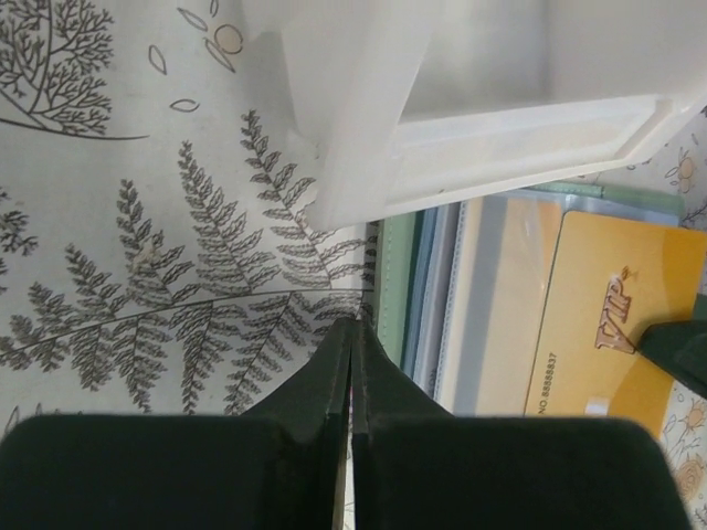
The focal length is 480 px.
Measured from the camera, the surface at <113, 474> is 3.1 cm away.
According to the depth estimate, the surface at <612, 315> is 17.9 cm from the camera.
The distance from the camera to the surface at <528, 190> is 16.5 cm.
